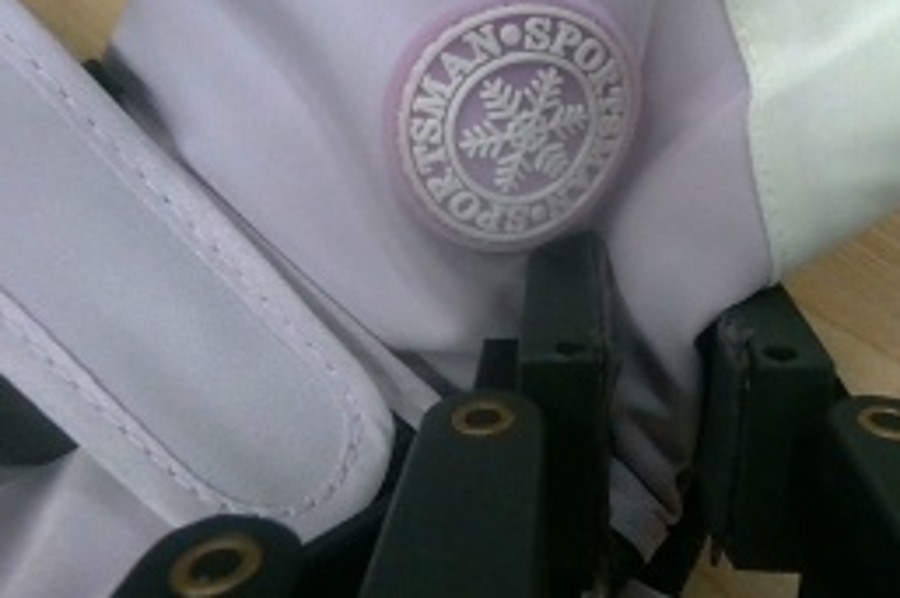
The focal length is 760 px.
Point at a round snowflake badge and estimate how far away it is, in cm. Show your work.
Pixel: (509, 120)
Edges: (416, 197), (615, 43)
Span in pixels = sqrt((615 - 416)^2 + (197 - 43)^2) = 252 px
Real span: about 2.7 cm
Depth = focal length * real span / span in pixels = 760 * 2.7 / 252 = 8.1 cm
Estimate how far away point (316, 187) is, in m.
0.08
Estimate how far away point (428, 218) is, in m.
0.09
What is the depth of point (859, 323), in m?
0.13
